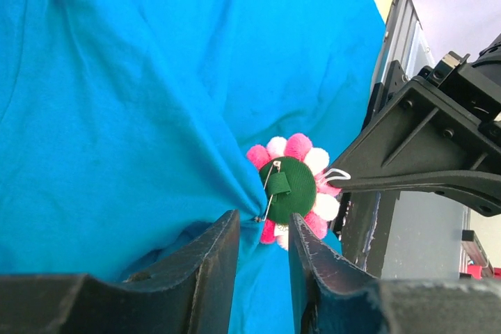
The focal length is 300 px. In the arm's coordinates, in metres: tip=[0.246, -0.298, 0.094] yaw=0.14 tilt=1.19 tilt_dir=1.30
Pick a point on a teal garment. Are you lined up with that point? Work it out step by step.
Teal garment: pixel (136, 88)
Going straight down, the gripper lands at: (205, 218)
Error right in the image ≈ -0.040 m
Error up in the image ≈ 0.078 m
Image right, in the arm's axes = (cos(yaw), sin(yaw)) = (cos(0.14), sin(0.14)) = (0.990, 0.140)
Image up, in the arm's axes = (-sin(yaw), cos(yaw)) = (-0.140, 0.990)
Move = error right · image right + error up · image up = -0.040 · (0.990, 0.140) + 0.078 · (-0.140, 0.990) = (-0.051, 0.072) m
Goal = tip + move = (0.246, -0.298) + (-0.051, 0.072) = (0.195, -0.226) m
Length of the move = √((-0.051)² + 0.072²) = 0.088 m
Lined up (within 0.02 m)? 0.088 ≥ 0.02, so no
